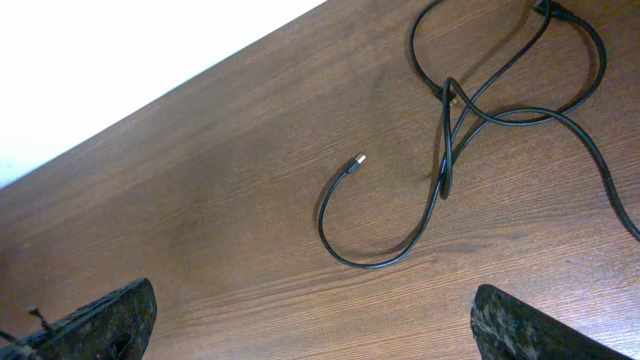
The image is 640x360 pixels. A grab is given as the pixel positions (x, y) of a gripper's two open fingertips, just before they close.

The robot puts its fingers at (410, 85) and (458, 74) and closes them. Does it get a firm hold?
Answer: No

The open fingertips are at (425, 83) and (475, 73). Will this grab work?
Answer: No

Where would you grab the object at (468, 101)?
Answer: [[435, 130], [500, 125]]

